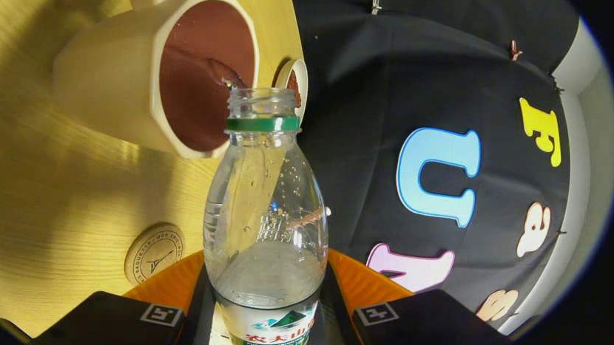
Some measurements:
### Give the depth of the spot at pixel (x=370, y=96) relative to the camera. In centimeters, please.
From the lens, the spot at pixel (x=370, y=96) is about 74.4 centimeters away.

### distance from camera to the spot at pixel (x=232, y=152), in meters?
The depth of the spot at pixel (x=232, y=152) is 0.096 meters.

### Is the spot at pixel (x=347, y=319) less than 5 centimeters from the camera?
Nope.

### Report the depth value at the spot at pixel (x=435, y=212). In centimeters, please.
In this image, the depth of the spot at pixel (x=435, y=212) is roughly 63.3 centimeters.

